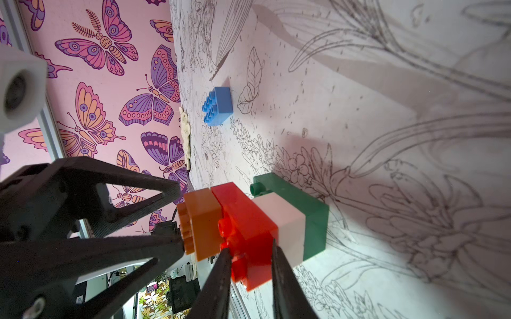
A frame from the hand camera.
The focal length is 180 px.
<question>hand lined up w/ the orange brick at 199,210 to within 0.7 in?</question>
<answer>nope</answer>
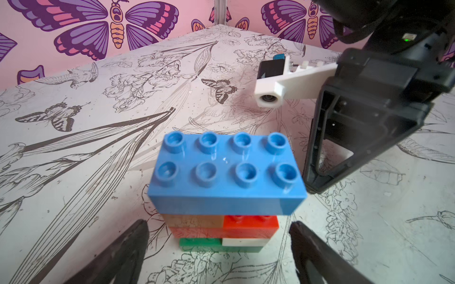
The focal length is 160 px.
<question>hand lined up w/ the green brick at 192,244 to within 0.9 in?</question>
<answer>nope</answer>
